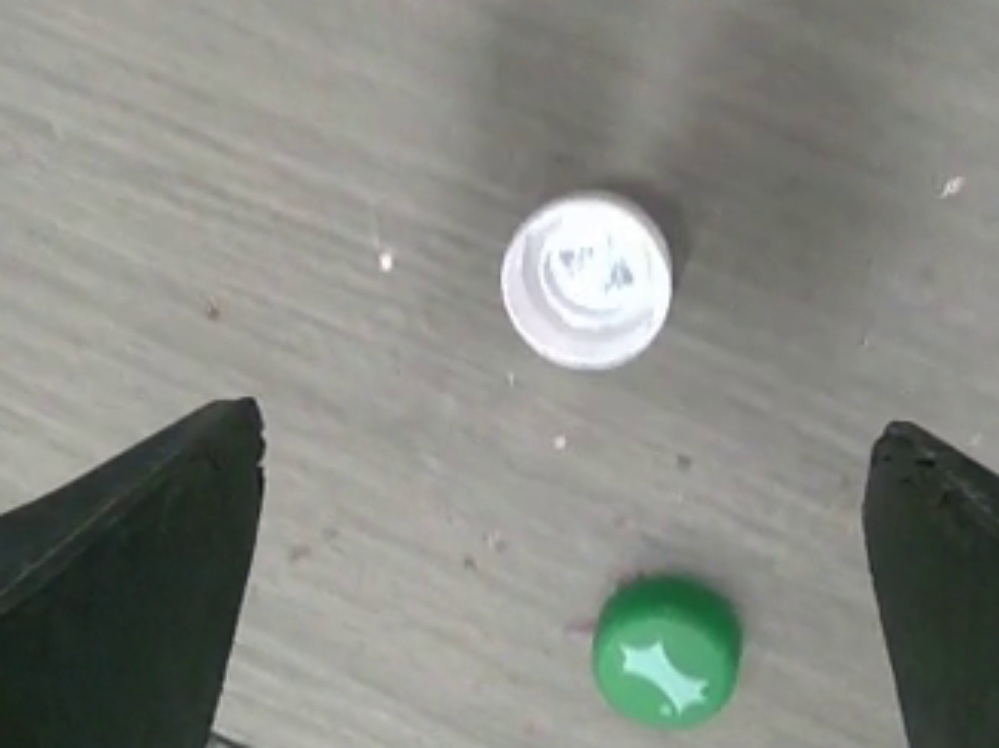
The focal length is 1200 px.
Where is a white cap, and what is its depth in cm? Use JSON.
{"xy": [585, 273], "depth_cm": 21.6}
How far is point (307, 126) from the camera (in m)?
0.226
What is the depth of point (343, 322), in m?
0.238
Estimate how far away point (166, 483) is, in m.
0.117
